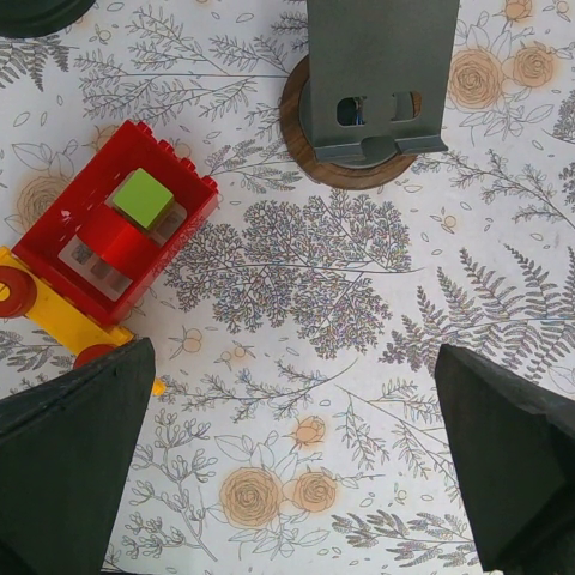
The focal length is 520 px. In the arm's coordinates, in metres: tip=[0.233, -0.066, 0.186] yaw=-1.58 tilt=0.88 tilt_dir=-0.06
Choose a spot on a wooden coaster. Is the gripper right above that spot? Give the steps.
Wooden coaster: at (297, 141)
Where the gripper would land: (277, 324)
Error right in the image ~ 0.012 m
Error up in the image ~ 0.114 m
Image right, in the arm's axes = (cos(yaw), sin(yaw)) = (cos(-1.58), sin(-1.58)) = (-0.009, -1.000)
Image up, in the arm's axes = (-sin(yaw), cos(yaw)) = (1.000, -0.009)
Move = error right * image right + error up * image up = 0.012 * (-0.009, -1.000) + 0.114 * (1.000, -0.009) = (0.114, -0.013) m
Goal = tip + move = (0.233, -0.066) + (0.114, -0.013) = (0.347, -0.079) m
Distance to move = sqrt(0.114**2 + (-0.013)**2) = 0.115 m
Lined up (within 0.02 m)? 0.115 >= 0.02, so no
